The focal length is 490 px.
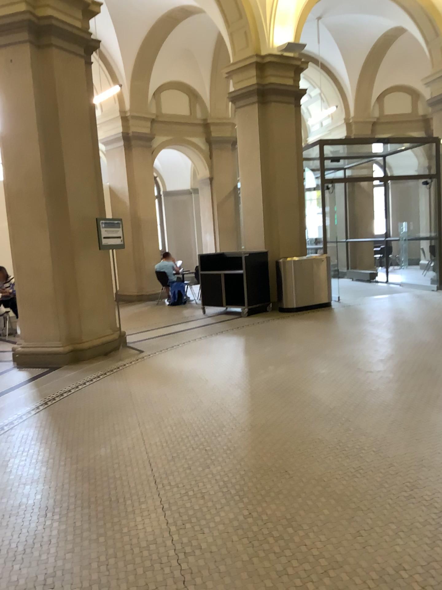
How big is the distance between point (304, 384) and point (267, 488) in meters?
1.86

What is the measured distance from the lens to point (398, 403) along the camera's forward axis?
13.0 ft

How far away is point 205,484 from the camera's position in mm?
2924

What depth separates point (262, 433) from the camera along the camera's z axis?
3611 millimetres

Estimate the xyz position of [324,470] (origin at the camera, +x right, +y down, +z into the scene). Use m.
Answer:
(0.62, 1.07, 2.99)

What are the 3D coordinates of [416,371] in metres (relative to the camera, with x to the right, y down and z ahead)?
(1.86, 0.74, 4.69)

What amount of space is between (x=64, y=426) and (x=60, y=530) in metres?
1.51

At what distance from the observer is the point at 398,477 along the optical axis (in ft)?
9.35

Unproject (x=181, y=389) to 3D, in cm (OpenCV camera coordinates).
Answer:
(-39, 93, 477)

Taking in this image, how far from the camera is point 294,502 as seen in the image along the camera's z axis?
2.66 meters

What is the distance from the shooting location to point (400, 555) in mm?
2184

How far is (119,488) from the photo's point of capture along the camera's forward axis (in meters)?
2.94

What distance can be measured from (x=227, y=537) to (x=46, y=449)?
5.77ft

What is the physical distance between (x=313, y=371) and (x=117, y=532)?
114 inches

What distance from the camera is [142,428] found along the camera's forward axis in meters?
3.84

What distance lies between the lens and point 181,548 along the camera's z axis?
7.66 feet
